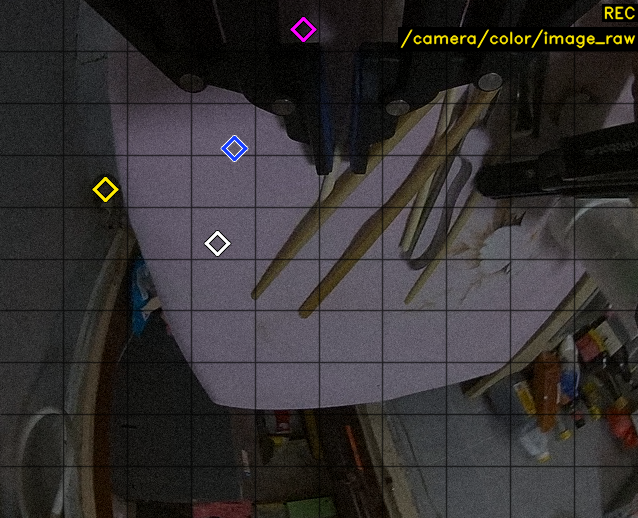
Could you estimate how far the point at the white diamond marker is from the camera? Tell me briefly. Approximately 154 mm.
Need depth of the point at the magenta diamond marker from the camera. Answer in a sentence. It's about 88 mm away.
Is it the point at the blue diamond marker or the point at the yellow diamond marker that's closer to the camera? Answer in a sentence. I'd say the point at the blue diamond marker.
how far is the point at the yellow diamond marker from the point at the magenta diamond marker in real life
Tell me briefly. Looks like 1019 mm.
